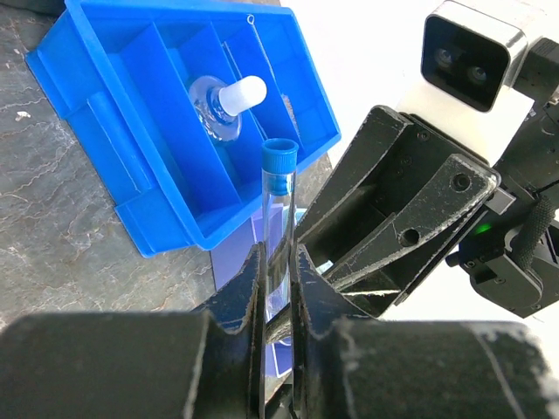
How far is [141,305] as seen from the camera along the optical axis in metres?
0.300

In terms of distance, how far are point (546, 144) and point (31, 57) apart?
1.178 feet

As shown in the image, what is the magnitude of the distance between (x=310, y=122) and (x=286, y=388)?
37.5cm

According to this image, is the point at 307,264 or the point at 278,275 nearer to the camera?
the point at 307,264

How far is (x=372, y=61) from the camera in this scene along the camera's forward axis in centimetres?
63.2

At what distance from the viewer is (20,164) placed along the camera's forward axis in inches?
9.74

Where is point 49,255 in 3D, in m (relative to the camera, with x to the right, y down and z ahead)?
(-0.174, 0.033, 0.250)

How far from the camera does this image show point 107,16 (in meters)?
0.249

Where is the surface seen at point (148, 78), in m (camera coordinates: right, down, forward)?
(-0.130, -0.126, 0.323)

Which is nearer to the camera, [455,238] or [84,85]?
[455,238]

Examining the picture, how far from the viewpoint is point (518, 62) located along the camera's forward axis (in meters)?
0.136

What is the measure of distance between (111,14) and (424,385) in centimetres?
30.6

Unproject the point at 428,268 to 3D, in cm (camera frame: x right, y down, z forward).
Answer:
(7.9, 3.1, 18.7)

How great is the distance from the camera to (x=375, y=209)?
0.190 metres

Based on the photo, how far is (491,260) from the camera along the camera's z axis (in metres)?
0.235

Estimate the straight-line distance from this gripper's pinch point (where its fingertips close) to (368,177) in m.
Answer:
0.061

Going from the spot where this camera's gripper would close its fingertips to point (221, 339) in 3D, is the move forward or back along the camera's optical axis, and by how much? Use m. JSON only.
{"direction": "back", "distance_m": 0.107}

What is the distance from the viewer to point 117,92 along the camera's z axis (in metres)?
0.229

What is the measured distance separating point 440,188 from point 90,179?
0.884 ft

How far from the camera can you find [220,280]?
36.9cm

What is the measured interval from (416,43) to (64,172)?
22.80 inches

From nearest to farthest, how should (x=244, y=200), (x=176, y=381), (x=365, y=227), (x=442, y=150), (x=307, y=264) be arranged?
1. (x=176, y=381)
2. (x=307, y=264)
3. (x=442, y=150)
4. (x=365, y=227)
5. (x=244, y=200)

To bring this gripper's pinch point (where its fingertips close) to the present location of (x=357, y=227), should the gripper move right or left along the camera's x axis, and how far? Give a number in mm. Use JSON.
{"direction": "right", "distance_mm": 44}

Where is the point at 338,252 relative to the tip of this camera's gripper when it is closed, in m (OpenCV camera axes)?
(0.034, 0.006, 0.055)

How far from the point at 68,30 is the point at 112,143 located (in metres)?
0.079

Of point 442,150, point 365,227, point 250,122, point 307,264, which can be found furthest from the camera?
point 250,122

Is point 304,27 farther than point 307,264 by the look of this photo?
Yes
